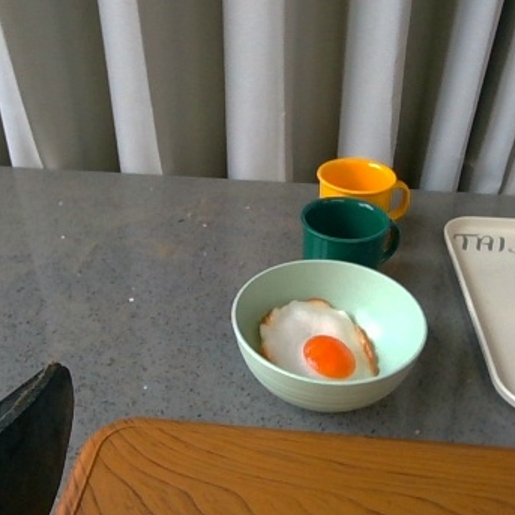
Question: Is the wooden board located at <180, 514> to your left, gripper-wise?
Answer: yes

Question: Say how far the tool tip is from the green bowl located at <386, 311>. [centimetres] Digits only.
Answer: 34.7

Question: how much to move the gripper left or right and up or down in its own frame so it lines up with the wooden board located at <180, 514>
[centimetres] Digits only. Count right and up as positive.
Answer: [-4.7, -20.8]

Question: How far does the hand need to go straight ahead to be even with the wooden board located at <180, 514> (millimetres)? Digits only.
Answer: 131

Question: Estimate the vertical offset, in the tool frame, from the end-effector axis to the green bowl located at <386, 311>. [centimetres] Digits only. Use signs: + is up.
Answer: -18.2

